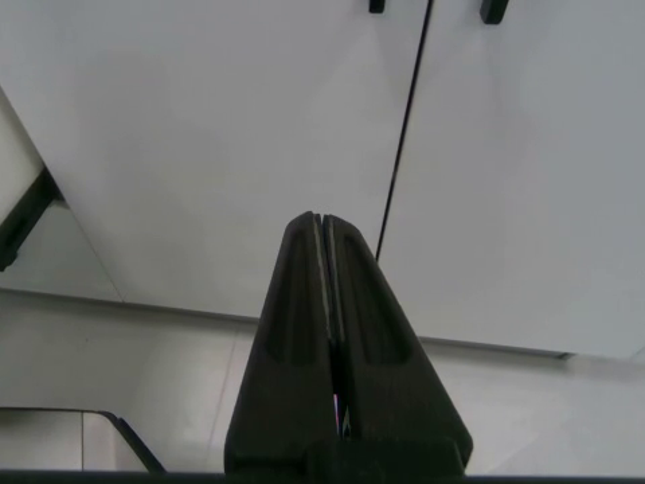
What's the camera depth reading for the spot at pixel (x=67, y=326)? Roughly is fine. 77 cm
I'm trying to figure out if the white cabinet doors at (x=264, y=148) or the spot at pixel (x=543, y=316) is closer to the camera. Which? the white cabinet doors at (x=264, y=148)
what is distance between the spot at pixel (x=257, y=54) and the white cabinet doors at (x=264, y=148)
Roughly is fine. 10 cm
